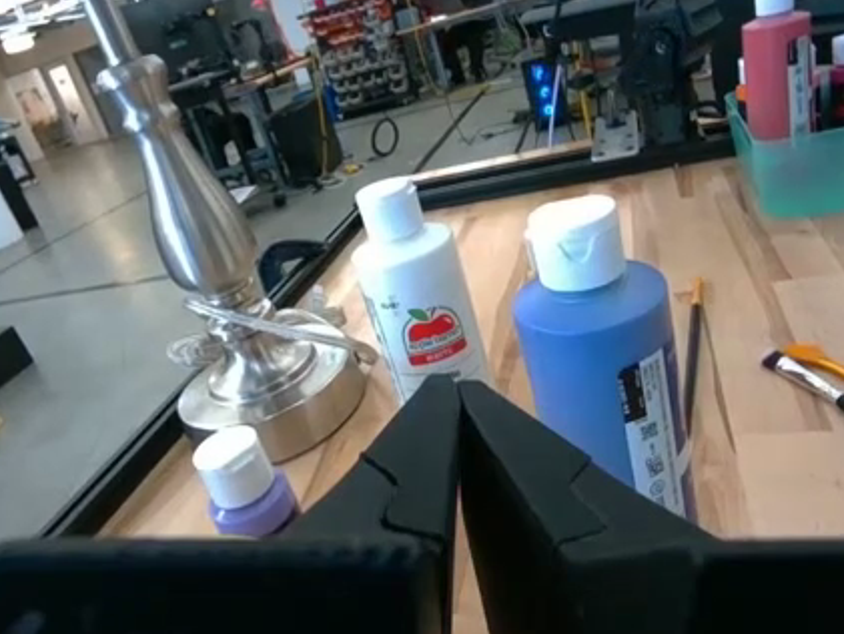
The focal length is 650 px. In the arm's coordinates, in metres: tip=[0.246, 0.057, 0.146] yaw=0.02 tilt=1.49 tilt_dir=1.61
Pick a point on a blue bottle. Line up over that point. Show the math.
Blue bottle: pixel (602, 376)
Going straight down, the gripper lands: below the image
Offset right in the image ≈ 0.040 m
Offset up in the image ≈ 0.087 m
Image right, in the arm's axes = (cos(yaw), sin(yaw)) = (cos(0.02), sin(0.02)) = (1.000, 0.020)
Image up, in the arm's axes = (-sin(yaw), cos(yaw)) = (-0.020, 1.000)
Move = offset right × image right + offset up × image up = 0.040 × (1.000, 0.020) + 0.087 × (-0.020, 1.000) = (0.038, 0.088) m
Target = tip + move = (0.246, 0.057) + (0.038, 0.088) = (0.284, 0.145) m
Distance to move = √(0.038² + 0.088²) = 0.096 m
Lined up before the move (within 0.02 m)? 0.096 ≥ 0.02, so no
